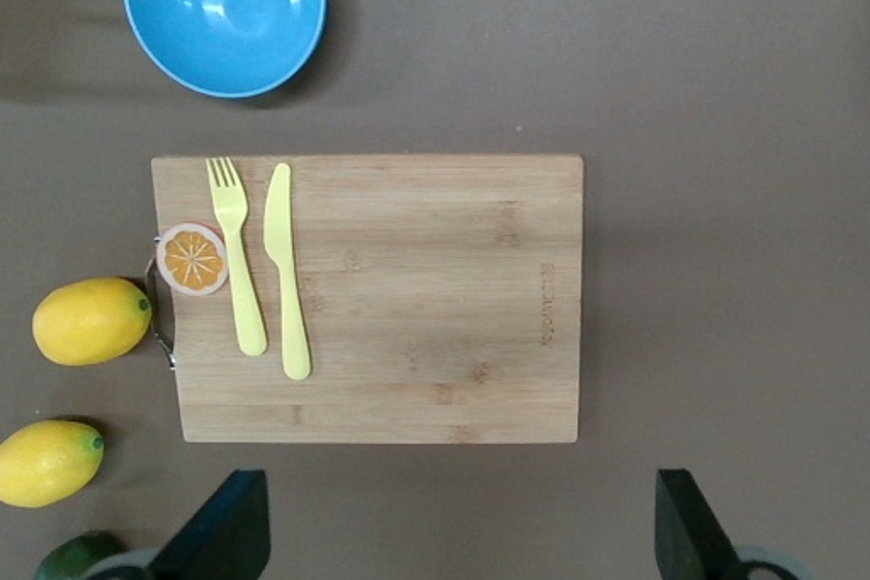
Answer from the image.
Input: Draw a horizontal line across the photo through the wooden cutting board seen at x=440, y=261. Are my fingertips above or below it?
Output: Below
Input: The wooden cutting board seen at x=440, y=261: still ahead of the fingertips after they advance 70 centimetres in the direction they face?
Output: No
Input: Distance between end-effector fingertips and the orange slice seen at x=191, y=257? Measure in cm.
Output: 41.9
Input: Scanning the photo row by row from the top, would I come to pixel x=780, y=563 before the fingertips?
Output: No
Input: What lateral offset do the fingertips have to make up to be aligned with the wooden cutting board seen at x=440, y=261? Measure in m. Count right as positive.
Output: -0.040
